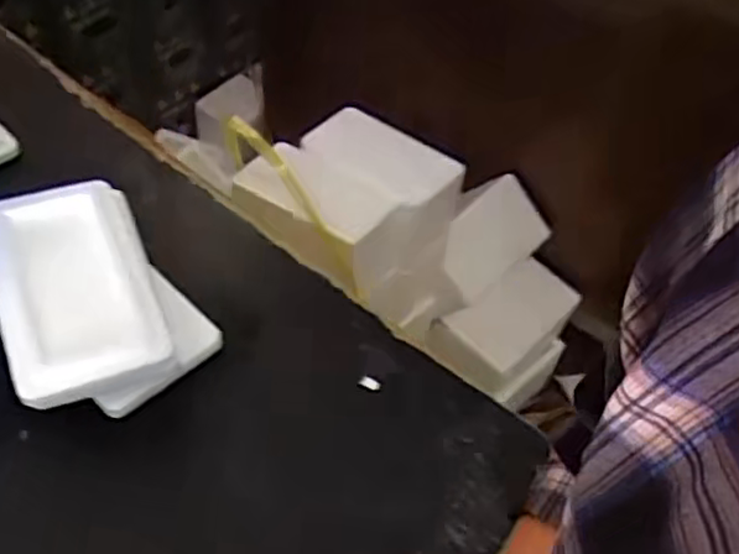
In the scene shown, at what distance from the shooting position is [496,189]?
1427 mm

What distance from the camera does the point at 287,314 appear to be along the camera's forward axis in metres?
0.74

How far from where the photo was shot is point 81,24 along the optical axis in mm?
1470

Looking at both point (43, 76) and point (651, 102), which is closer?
point (43, 76)

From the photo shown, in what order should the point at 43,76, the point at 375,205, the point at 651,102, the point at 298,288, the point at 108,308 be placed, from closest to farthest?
the point at 108,308 → the point at 298,288 → the point at 43,76 → the point at 375,205 → the point at 651,102

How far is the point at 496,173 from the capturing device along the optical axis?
1.42m

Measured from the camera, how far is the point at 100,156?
34.37 inches

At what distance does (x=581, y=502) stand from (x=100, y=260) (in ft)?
1.63

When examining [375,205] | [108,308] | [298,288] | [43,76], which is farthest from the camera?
[375,205]

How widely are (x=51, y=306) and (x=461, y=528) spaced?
14.95 inches

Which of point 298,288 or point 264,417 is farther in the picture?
point 298,288

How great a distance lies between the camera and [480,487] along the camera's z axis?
2.164ft

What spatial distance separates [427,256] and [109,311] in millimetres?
655

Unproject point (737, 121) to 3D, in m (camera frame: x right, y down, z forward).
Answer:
(0.640, -0.271, 1.410)

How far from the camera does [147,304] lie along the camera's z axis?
666mm

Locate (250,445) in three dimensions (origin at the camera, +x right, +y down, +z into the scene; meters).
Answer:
(-0.102, 0.145, 0.669)

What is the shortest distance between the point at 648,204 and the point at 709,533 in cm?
131.6

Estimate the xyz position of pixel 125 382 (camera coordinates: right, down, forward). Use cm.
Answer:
(-19.6, 8.5, 62.3)

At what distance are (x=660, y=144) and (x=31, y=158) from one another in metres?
1.06

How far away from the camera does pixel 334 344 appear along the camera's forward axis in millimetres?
733

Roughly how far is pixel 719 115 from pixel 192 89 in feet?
3.62

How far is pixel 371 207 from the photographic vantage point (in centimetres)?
108.1

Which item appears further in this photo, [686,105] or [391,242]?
[686,105]
